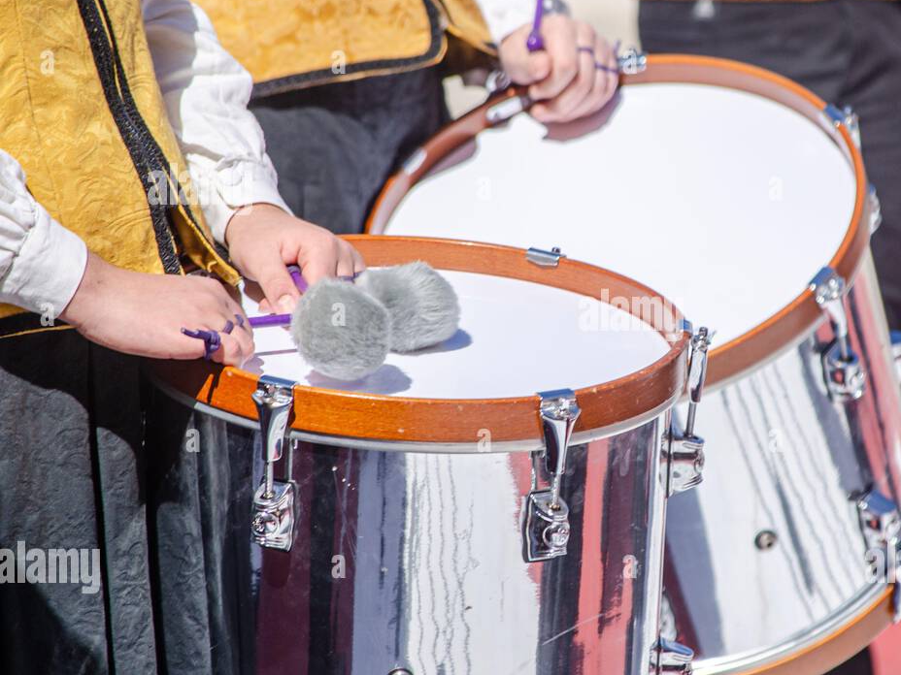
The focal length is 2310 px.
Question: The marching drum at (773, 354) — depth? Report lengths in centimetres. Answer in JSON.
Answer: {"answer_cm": 157}

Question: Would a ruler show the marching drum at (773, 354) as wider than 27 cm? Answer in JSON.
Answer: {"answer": true}

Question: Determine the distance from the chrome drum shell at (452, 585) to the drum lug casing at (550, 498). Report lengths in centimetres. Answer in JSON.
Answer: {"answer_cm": 8}

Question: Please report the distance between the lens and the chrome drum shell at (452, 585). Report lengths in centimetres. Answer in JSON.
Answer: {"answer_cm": 133}

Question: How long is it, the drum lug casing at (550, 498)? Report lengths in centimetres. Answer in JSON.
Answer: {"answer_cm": 10}

